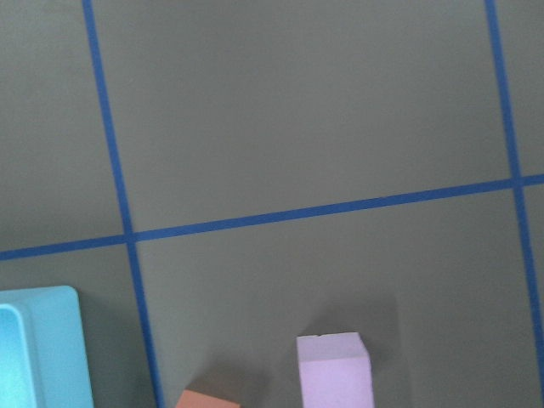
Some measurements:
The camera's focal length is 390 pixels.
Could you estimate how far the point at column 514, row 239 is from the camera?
Depth: 15.8 in.
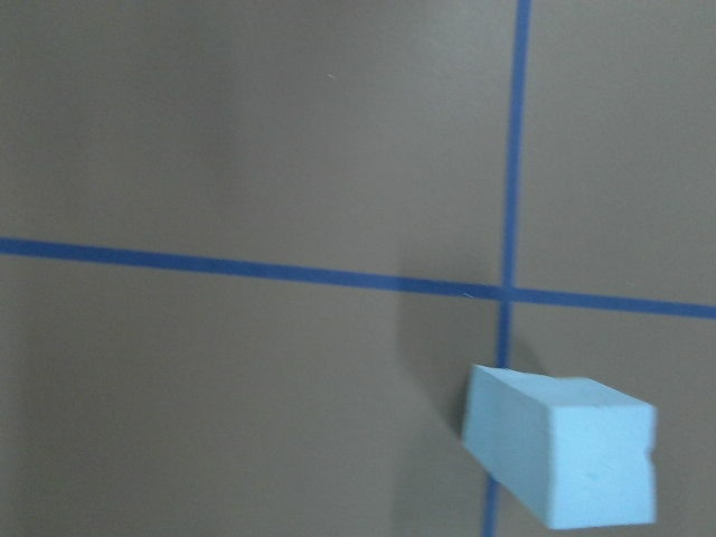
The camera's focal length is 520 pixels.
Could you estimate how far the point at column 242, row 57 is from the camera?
Depth: 13.0 in.
